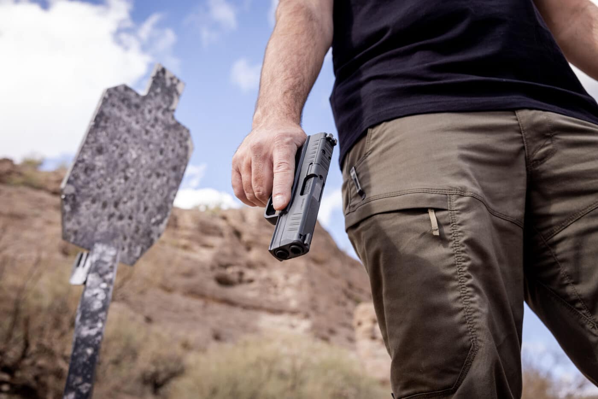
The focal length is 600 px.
The camera is separated from the cargo pocket flap by 28 inches.
